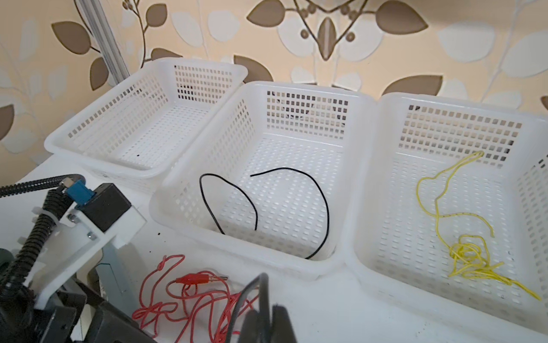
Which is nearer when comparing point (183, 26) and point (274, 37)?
point (274, 37)

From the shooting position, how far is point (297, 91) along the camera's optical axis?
21.98 inches

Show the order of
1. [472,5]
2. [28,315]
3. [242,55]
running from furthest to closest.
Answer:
[242,55], [472,5], [28,315]

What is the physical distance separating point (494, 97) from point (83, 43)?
0.918 m

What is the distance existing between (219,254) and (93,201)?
0.249m

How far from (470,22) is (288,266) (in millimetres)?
453

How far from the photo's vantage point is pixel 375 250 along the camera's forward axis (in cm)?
41.9

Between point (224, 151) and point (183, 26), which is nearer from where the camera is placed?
point (224, 151)

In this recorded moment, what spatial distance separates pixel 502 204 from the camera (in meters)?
0.462

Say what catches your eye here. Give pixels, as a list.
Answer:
- yellow cable [467, 250]

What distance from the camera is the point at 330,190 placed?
50.4 centimetres

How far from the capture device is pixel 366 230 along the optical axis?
0.385 metres

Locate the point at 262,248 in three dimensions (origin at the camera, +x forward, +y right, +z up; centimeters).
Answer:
(32.2, -1.3, -8.0)

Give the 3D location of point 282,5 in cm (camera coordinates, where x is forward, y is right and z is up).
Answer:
(54.0, 1.7, 29.7)

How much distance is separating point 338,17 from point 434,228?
0.369 metres

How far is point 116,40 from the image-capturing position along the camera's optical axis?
2.482 feet

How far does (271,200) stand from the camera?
19.57 inches

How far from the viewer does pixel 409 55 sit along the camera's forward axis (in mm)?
517
